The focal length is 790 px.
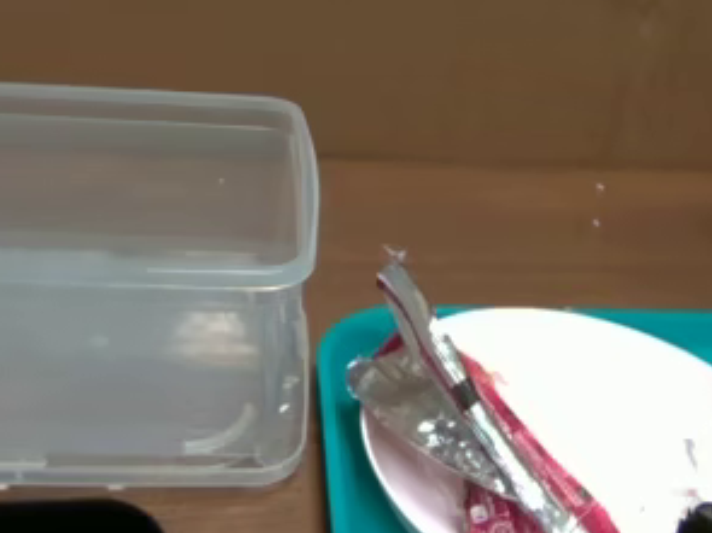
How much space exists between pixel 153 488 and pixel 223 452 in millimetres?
31

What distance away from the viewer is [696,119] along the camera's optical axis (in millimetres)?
651

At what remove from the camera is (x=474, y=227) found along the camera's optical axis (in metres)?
0.539

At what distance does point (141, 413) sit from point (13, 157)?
193 millimetres

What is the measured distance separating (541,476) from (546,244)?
0.267 meters

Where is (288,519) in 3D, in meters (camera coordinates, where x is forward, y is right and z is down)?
(0.307, -0.027, 0.099)

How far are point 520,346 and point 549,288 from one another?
0.098 meters

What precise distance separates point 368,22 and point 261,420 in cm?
35.5

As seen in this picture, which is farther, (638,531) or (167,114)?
(167,114)

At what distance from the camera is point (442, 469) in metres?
0.317

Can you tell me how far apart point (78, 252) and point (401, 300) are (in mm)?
227

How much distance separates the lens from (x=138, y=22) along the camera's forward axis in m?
0.547

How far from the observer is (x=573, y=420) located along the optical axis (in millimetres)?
364

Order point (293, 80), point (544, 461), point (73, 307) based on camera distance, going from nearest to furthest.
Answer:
point (73, 307) < point (544, 461) < point (293, 80)

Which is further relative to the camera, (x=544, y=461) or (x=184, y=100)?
(x=184, y=100)

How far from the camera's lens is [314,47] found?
0.574m

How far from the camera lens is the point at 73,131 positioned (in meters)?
0.409

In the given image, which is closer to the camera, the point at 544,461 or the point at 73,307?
the point at 73,307

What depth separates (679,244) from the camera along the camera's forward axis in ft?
1.800

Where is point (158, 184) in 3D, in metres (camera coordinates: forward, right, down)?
(0.430, -0.111, -0.046)

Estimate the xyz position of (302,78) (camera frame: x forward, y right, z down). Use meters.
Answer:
(0.585, -0.041, -0.141)

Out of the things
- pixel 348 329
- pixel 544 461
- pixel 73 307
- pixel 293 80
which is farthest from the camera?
pixel 293 80

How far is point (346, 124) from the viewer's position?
2.000 ft
